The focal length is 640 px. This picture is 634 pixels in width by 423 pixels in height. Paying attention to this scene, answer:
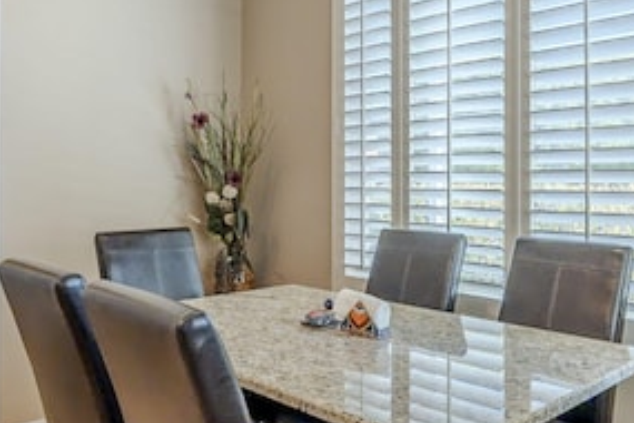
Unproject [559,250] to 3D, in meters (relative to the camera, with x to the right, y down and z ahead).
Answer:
(0.88, 0.14, 2.27)

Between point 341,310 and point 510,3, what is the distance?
153cm

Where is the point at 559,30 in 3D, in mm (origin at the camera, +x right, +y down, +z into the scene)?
(976, -731, 2471)

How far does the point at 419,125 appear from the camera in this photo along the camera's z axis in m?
3.10

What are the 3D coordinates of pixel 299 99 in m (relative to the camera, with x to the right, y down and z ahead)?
(-0.10, -0.69, 3.85)

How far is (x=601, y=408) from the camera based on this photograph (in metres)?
2.04

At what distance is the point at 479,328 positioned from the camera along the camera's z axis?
2088 mm

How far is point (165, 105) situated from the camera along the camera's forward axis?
3.92 meters

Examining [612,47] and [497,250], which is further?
[497,250]

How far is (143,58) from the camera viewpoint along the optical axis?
3806 mm

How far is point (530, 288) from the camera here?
230 cm

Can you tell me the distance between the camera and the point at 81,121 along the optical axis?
359cm

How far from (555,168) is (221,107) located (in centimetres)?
233

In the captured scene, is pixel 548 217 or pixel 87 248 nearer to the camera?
pixel 548 217

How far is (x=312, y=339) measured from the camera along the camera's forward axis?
6.43 feet

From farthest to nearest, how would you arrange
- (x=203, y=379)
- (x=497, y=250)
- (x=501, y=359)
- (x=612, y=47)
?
(x=497, y=250)
(x=612, y=47)
(x=501, y=359)
(x=203, y=379)

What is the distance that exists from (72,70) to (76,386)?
2335 millimetres

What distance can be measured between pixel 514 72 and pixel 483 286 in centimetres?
95

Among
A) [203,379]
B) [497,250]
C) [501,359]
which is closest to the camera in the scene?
[203,379]

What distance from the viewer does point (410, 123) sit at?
10.3 ft

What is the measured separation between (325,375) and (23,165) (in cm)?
247

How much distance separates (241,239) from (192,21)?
1.42 metres

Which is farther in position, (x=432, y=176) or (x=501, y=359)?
(x=432, y=176)
